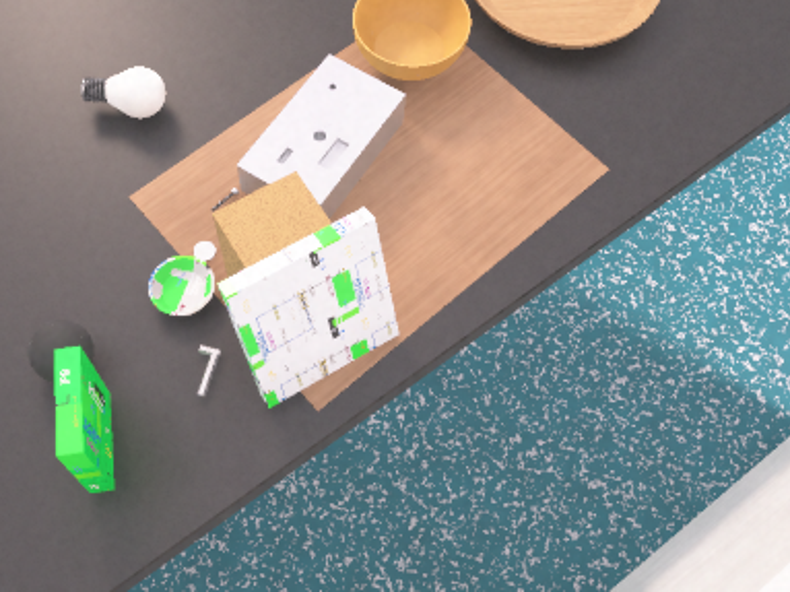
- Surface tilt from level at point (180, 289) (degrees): 0
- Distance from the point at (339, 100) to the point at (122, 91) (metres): 0.219
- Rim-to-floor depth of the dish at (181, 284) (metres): 0.012
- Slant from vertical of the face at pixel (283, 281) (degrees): 20
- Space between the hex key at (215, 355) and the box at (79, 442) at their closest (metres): 0.078
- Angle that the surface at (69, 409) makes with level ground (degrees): 0
